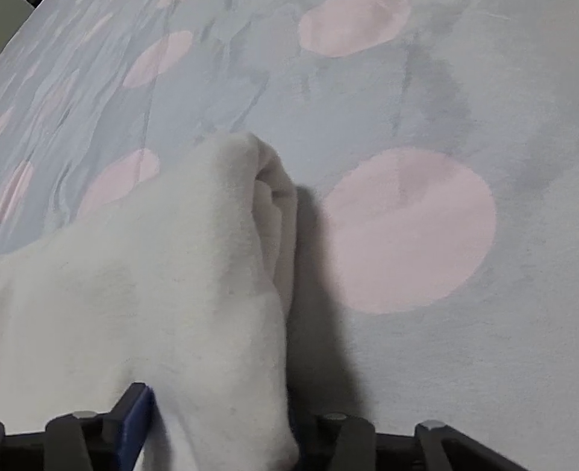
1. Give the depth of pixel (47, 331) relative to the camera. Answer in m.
It's 0.162 m away.
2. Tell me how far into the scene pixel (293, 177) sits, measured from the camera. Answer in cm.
20.7 cm.
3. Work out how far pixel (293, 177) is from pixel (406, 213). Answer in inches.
I'd say 2.4 in.
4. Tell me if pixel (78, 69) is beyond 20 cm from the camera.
Yes
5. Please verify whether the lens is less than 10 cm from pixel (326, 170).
No
